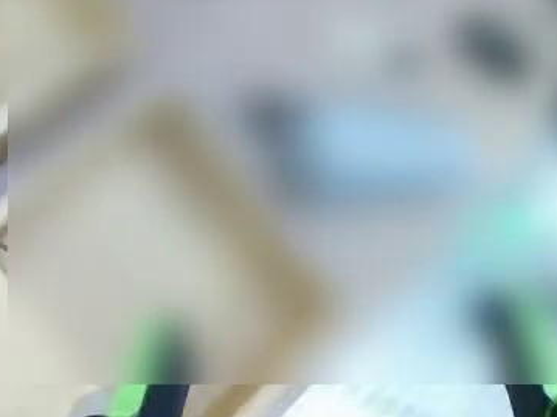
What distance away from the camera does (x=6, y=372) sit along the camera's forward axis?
352mm

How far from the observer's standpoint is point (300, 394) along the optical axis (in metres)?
0.54

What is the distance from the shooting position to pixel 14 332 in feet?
1.17

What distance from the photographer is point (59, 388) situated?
363mm
